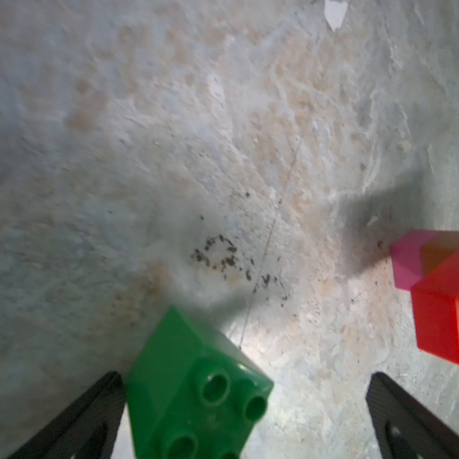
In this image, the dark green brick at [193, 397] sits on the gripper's left.
